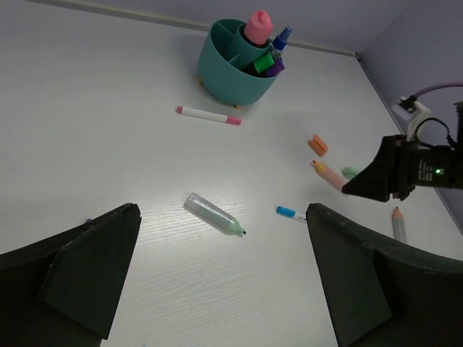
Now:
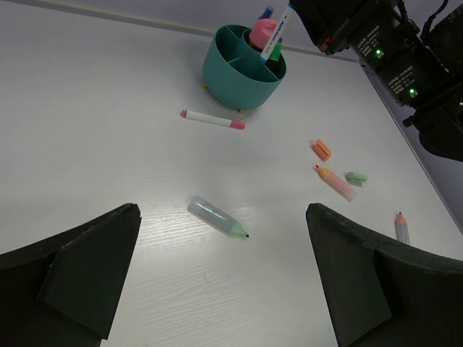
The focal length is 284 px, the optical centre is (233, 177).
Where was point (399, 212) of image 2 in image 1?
[396, 207]
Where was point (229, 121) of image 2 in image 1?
[225, 117]
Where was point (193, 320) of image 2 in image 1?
[191, 318]
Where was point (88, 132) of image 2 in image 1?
[82, 130]
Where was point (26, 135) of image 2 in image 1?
[19, 133]
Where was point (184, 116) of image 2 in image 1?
[180, 112]
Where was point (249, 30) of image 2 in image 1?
[244, 25]
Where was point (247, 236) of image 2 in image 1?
[244, 232]
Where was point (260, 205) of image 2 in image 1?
[257, 202]
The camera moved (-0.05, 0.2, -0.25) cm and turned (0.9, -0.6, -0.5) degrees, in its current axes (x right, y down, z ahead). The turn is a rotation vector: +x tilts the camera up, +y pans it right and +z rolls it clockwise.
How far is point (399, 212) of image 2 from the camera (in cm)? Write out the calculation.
In image 1: (396, 207)
Lens distortion: small
Corrected for the turn = (396, 207) rotated by (-0.9, 0.6, 0.5) degrees = (400, 213)
Shift in x = 400 − 399 = 1 px, too small to triangulate
Estimated depth ≈ 61.5 cm
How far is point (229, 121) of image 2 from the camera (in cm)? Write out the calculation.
In image 1: (225, 117)
Lens distortion: small
Corrected for the turn = (225, 117) rotated by (-0.9, 0.6, 0.5) degrees = (228, 122)
Shift in x = 228 − 229 = -1 px, too small to triangulate
Estimated depth ≈ 52.6 cm
